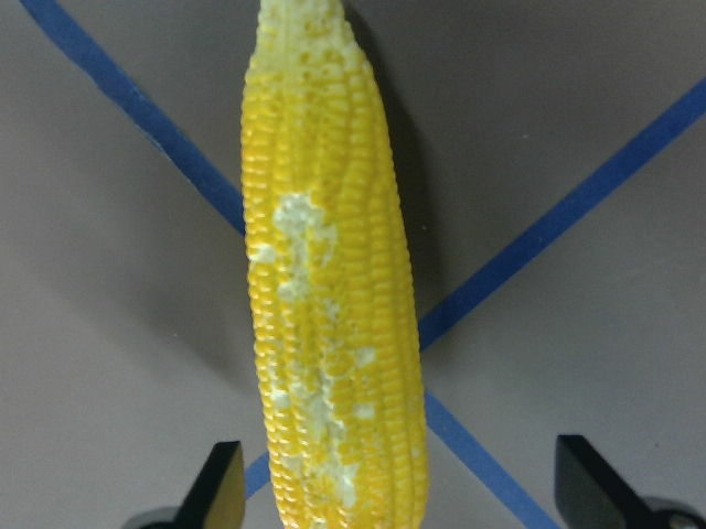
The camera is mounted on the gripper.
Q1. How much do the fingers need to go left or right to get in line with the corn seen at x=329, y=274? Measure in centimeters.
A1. left: 1.9 centimeters

